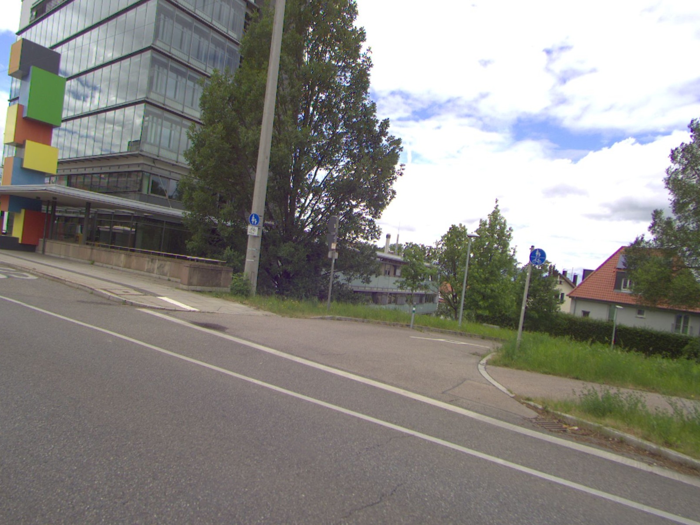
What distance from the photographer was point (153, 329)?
8.40 meters

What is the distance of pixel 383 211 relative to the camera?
21.6 metres

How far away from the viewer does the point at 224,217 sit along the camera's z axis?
1758 cm

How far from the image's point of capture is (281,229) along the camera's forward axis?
19.4 meters

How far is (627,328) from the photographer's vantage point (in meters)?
43.3

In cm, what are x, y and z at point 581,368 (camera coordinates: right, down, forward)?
(500, 222, 938)

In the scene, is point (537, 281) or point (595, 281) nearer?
point (537, 281)

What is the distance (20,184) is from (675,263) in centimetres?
4346

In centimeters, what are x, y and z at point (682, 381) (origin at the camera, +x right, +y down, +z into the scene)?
(662, 228, 866)

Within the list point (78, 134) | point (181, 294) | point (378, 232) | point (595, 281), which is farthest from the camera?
point (595, 281)

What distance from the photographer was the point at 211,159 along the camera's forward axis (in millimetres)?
17949

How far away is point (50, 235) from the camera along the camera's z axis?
26.0m

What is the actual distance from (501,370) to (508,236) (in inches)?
773

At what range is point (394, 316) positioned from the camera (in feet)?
53.1

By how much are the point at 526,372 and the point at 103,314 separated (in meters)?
9.36

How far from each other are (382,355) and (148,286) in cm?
966

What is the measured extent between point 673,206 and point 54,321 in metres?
37.8

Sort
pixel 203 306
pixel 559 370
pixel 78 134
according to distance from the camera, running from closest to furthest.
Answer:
1. pixel 559 370
2. pixel 203 306
3. pixel 78 134

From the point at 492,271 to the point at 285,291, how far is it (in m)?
14.8

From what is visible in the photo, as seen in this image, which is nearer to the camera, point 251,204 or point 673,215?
point 251,204

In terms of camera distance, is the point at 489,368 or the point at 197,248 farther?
the point at 197,248

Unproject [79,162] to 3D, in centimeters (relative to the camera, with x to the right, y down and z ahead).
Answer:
(-2089, -738, 3321)

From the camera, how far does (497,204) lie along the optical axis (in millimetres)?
28200
